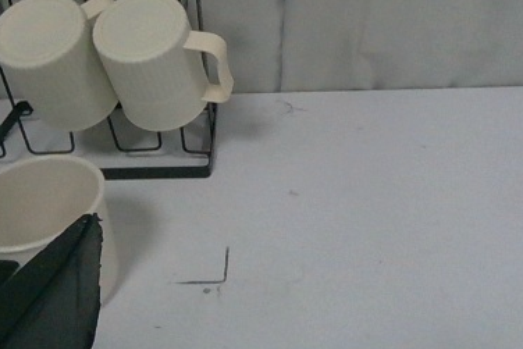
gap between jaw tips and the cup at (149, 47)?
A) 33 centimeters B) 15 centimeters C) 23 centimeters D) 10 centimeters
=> A) 33 centimeters
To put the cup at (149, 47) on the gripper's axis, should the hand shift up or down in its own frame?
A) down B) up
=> A) down
